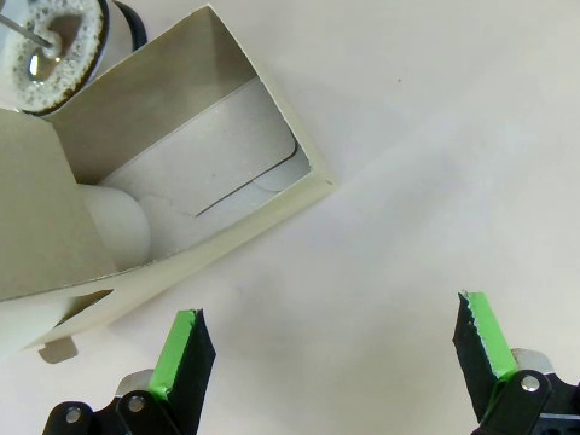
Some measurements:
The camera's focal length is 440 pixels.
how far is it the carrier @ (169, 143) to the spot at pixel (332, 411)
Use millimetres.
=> 190
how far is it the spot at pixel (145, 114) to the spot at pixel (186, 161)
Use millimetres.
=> 42
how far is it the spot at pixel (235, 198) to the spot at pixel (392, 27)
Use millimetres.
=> 139
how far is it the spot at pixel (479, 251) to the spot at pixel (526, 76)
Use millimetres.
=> 107
